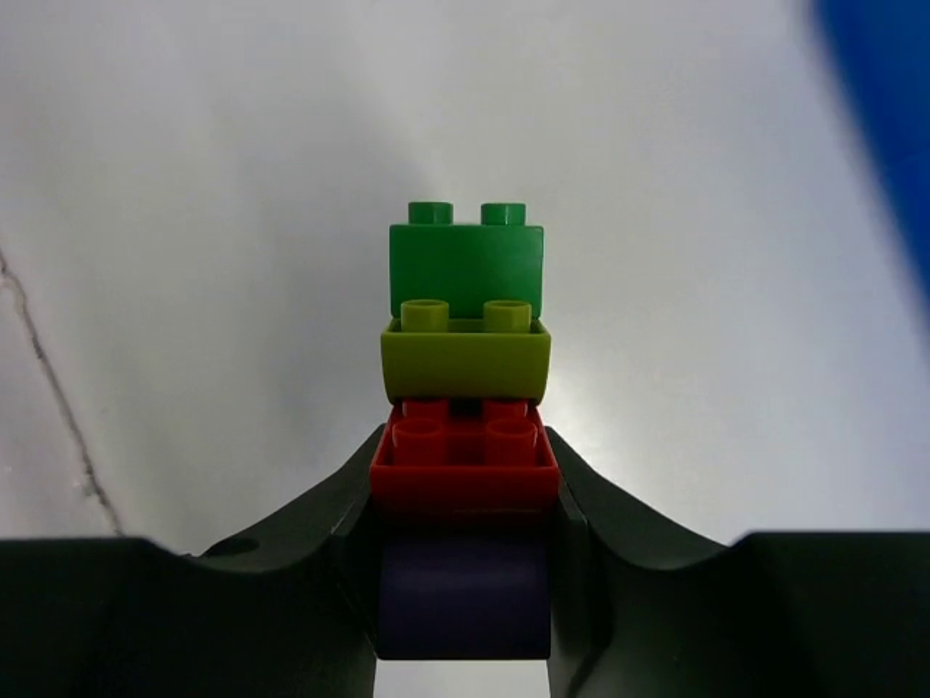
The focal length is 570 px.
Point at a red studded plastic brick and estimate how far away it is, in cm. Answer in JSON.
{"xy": [475, 457], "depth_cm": 10.5}
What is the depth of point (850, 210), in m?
0.259
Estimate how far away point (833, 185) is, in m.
0.259
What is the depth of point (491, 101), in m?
0.256
